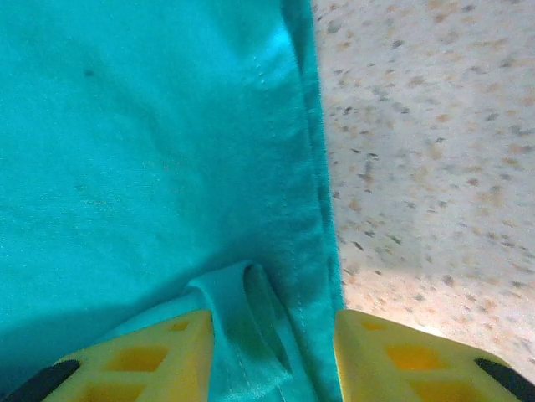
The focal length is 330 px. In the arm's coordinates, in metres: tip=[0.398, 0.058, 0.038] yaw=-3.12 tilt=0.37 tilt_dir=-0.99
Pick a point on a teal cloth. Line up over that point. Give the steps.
Teal cloth: at (162, 146)
Where the gripper would land: (285, 296)
Offset right in the picture ≈ -0.043 m
Offset up in the picture ≈ 0.052 m
Picture right, in the arm's axes = (cos(yaw), sin(yaw)) = (cos(-3.12), sin(-3.12)) = (-1.000, -0.022)
Picture up, in the arm's axes = (-sin(yaw), cos(yaw)) = (0.022, -1.000)
Move = offset right × picture right + offset up × picture up = -0.043 × (-1.000, -0.022) + 0.052 × (0.022, -1.000) = (0.044, -0.051) m
Goal = tip + move = (0.398, 0.058) + (0.044, -0.051) = (0.442, 0.007) m
Distance to move = √(0.044² + (-0.051)²) = 0.067 m
Lined up to begin with (within 0.02 m)? 0.067 ≥ 0.02, so no
